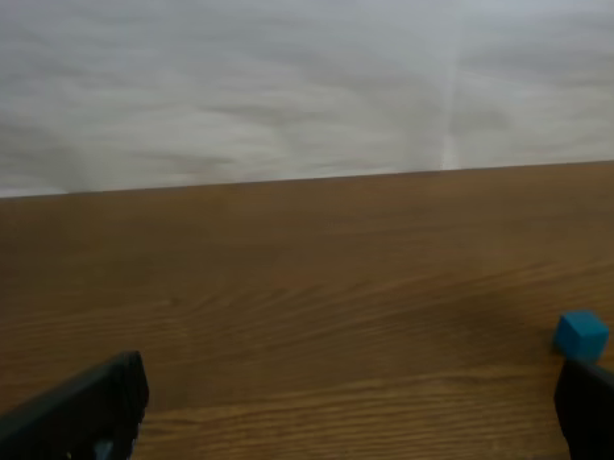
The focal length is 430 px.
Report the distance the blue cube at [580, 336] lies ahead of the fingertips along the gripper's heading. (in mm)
191 mm
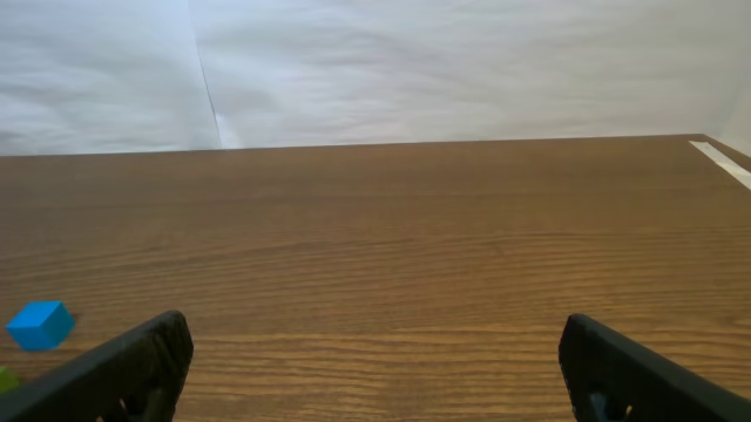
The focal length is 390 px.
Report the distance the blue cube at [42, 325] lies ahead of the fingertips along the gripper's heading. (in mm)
144 mm
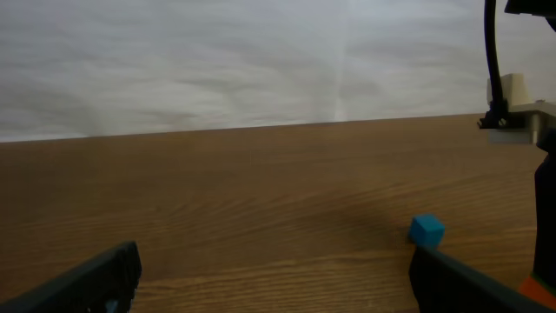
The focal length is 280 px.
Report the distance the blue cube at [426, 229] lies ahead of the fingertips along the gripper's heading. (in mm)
193 mm
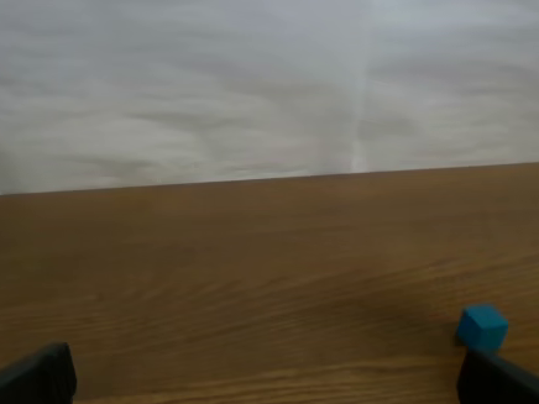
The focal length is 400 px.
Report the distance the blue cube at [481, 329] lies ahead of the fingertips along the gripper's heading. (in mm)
191 mm
